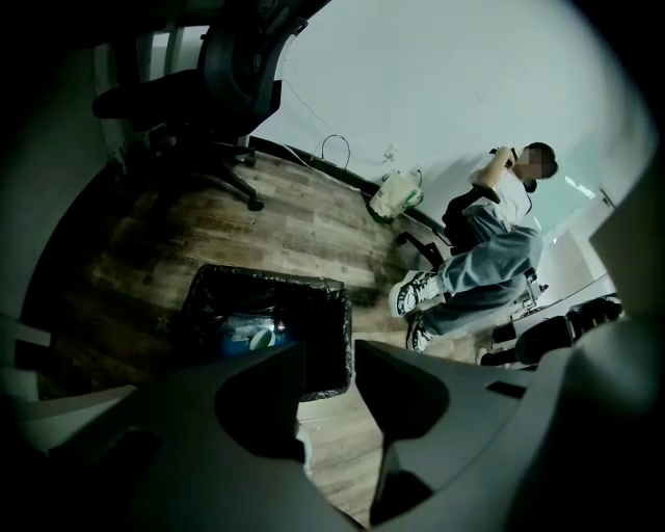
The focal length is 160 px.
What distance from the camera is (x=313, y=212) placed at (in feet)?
2.60

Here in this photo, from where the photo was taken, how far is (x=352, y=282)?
0.71 meters

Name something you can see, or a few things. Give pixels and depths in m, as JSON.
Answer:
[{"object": "black-lined trash bin", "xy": [327, 312], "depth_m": 0.320}]

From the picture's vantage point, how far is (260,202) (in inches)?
23.79

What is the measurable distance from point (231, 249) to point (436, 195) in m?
1.58

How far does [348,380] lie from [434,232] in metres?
0.92

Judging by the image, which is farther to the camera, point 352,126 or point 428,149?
point 428,149

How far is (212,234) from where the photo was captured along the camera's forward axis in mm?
503

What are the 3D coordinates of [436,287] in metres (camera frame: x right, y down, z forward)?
(0.371, 0.074, 0.494)

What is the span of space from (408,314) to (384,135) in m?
1.09

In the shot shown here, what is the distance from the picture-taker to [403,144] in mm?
837

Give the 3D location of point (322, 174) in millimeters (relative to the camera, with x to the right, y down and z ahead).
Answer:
(-67, -653, 1014)

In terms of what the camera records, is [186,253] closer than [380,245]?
Yes

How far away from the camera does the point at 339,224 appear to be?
2.771ft

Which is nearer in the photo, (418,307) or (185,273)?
(185,273)

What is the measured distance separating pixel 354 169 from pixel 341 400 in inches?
51.20

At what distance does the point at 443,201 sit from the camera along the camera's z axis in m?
1.23

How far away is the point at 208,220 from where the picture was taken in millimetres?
514
